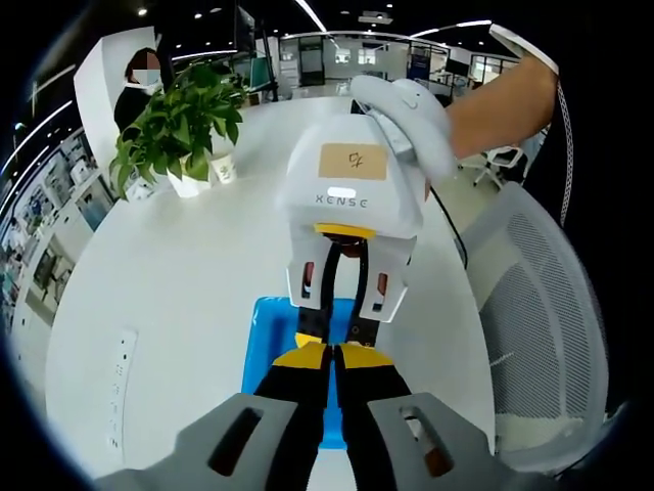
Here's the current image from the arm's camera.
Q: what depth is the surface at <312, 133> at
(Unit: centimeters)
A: 8.5 cm.
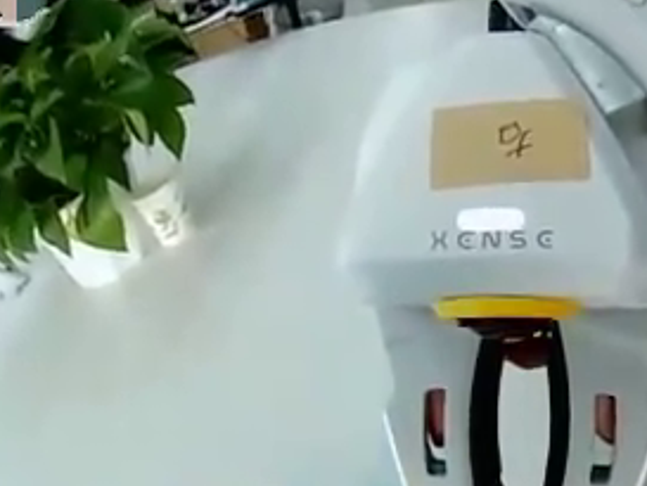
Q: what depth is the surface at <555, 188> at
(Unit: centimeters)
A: 7.1 cm.
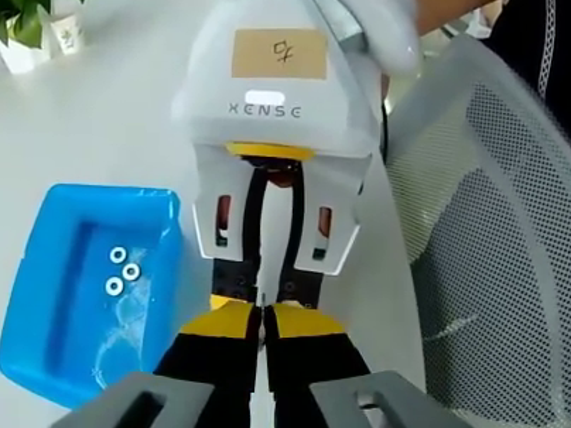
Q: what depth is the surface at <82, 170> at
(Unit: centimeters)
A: 26.9 cm.
